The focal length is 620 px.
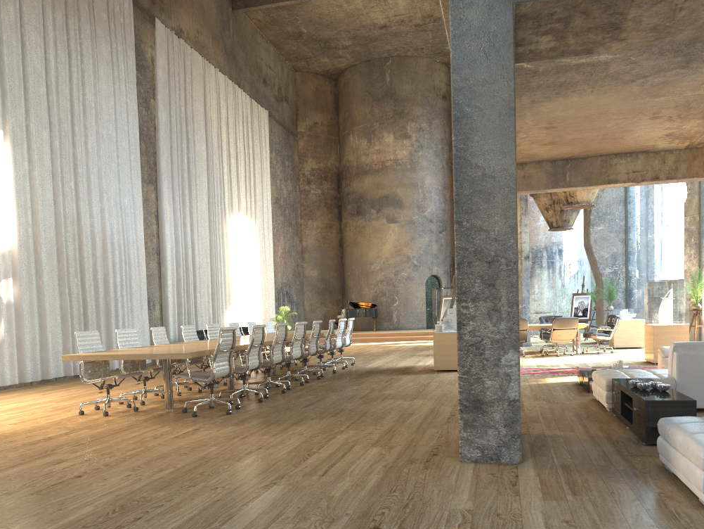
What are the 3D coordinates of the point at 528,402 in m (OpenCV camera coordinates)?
(2.11, 1.64, 7.22)

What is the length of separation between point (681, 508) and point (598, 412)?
3.23 metres

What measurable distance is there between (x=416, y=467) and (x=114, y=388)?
24.2ft

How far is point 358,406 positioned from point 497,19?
449 cm

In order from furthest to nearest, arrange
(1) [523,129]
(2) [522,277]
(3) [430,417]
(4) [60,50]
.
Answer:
1. (2) [522,277]
2. (4) [60,50]
3. (1) [523,129]
4. (3) [430,417]

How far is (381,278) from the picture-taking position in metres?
26.2

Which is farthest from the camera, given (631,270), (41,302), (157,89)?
(631,270)

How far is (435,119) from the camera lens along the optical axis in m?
27.0

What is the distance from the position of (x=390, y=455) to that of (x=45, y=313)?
9.03 m

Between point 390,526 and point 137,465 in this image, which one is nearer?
point 390,526

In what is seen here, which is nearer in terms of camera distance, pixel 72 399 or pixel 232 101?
pixel 72 399

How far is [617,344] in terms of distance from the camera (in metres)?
15.5

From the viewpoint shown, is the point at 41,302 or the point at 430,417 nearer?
the point at 430,417

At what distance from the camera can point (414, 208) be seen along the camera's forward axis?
1035 inches

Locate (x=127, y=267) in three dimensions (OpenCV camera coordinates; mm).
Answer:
(-5107, 81, 14154)

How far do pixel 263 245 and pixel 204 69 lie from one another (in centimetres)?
616

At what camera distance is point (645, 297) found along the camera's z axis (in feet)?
188

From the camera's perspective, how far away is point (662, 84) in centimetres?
811

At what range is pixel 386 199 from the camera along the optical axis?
86.5 ft

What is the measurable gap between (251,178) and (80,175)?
29.8ft

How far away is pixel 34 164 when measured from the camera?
11.6m

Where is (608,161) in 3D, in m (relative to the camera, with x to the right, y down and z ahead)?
(4.69, -1.86, 11.69)

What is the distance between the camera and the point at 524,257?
58.5ft
